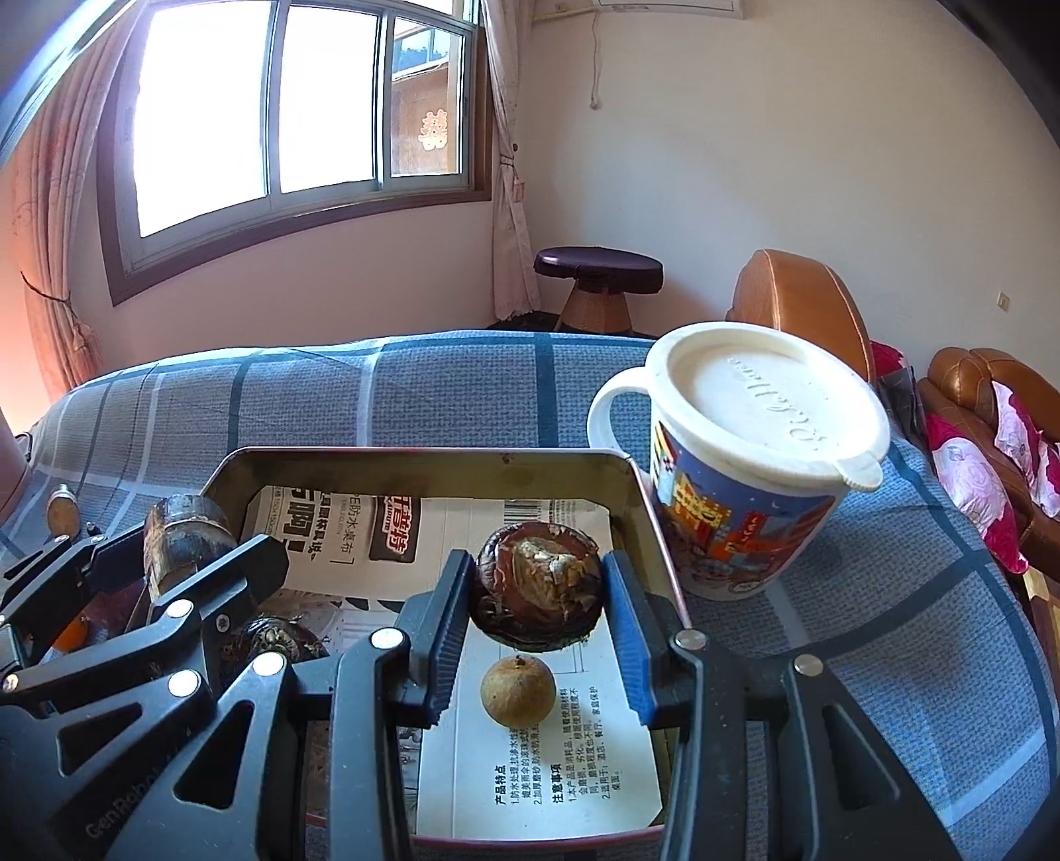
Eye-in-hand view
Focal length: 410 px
Operator: Measure the width of the dark wrinkled round fruit from the image. A rough figure will do.
Robot: The dark wrinkled round fruit is approximately 4 cm in width.
Operator: From where this photo was taken, how far away is the lidded white mug? A rough figure will do.
Robot: The distance from the camera to the lidded white mug comes out to 10 cm.
Operator: Compute the depth of the small tan longan in camera coordinates. A rough figure will do.
Robot: The small tan longan has a depth from the camera of 11 cm.
Operator: Depth estimate for the dark wrinkled round fruit, please. A rough figure will do.
Robot: The dark wrinkled round fruit appears at a camera distance of 10 cm.
